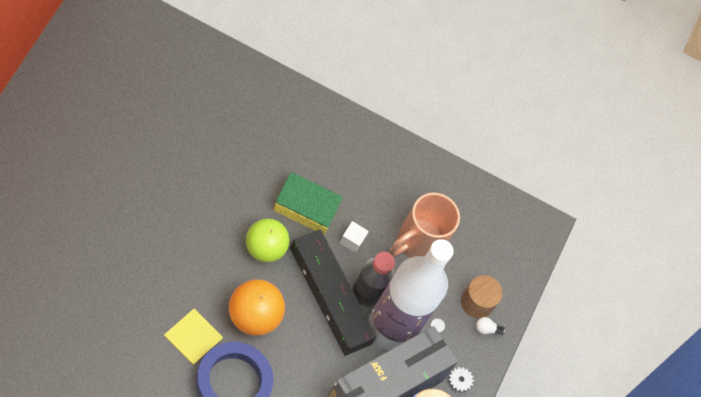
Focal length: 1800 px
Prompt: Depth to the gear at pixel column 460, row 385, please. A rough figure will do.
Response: about 2.7 meters

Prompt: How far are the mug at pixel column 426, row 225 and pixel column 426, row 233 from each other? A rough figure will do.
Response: about 0.1 meters

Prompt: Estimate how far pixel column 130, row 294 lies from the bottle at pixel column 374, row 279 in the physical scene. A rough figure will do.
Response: about 0.4 meters

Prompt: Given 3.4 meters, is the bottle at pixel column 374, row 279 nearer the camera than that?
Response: yes

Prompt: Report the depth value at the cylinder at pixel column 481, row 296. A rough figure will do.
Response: about 2.7 meters

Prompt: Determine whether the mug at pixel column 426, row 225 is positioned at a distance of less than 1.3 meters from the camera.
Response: no

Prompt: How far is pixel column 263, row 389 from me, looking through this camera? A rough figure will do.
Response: about 2.6 meters

